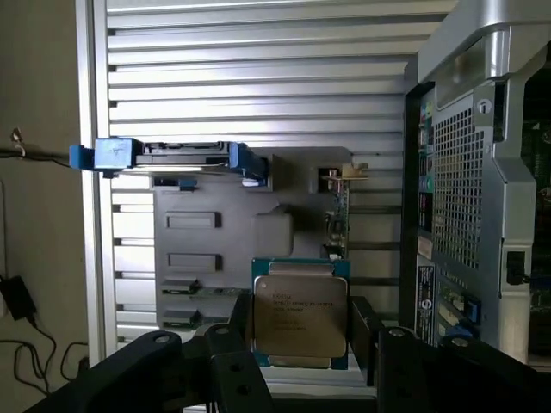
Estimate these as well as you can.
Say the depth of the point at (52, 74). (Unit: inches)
That's 48.9 inches.
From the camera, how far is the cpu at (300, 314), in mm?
137 millimetres or so.
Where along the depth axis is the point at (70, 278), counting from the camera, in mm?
I'd estimate 1296 millimetres.
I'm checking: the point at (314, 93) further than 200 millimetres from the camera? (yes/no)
Yes.
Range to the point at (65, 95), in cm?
Roughly 124.0 centimetres.
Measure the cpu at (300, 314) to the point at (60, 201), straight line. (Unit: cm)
Roughly 141.2 centimetres.
